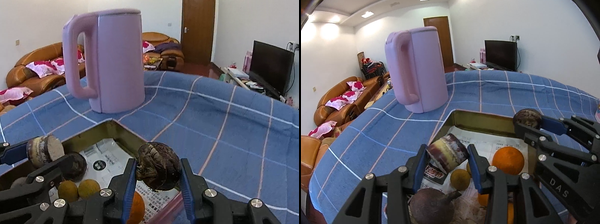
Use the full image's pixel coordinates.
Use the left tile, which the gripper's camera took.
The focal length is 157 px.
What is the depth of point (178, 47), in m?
3.18
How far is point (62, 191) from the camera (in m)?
0.14
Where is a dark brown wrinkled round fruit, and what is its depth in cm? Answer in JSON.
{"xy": [158, 168], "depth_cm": 10.1}
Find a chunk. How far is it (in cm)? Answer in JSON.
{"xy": [45, 154], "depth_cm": 11.3}
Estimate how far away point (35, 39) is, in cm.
190.1
